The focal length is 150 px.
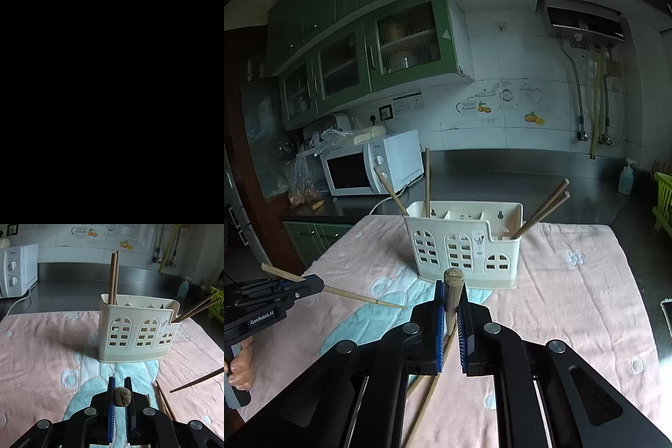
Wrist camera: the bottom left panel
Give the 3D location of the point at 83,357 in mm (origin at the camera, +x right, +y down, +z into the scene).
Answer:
(-69, 51, 356)

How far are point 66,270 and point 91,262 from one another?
17.4 centimetres

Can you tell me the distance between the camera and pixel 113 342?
1.067ft

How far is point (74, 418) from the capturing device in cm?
7.0

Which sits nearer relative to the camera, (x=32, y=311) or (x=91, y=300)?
(x=32, y=311)

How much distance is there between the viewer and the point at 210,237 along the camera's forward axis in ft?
2.59

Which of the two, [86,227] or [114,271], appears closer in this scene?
[114,271]

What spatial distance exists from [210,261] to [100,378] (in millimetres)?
1205

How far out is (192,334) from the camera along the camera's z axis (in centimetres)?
53.0

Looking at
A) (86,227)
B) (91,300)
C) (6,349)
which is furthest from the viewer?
(86,227)

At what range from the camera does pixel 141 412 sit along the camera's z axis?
76mm

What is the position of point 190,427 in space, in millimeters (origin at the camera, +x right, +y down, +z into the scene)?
(39, 47, 60)

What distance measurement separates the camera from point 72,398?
10.24 inches

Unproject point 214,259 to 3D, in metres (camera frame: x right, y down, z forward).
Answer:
(0.808, -0.631, 0.907)

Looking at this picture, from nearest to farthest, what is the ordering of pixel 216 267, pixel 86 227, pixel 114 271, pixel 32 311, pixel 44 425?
pixel 44 425
pixel 114 271
pixel 32 311
pixel 86 227
pixel 216 267

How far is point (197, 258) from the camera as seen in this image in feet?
2.97

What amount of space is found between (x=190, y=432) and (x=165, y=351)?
1.132 ft

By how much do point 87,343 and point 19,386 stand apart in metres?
0.21

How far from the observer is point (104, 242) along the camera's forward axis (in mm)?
883

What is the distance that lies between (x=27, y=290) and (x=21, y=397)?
0.62 meters

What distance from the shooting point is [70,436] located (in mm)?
58

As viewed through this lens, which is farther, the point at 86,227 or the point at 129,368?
the point at 86,227

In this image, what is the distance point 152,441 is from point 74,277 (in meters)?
1.04
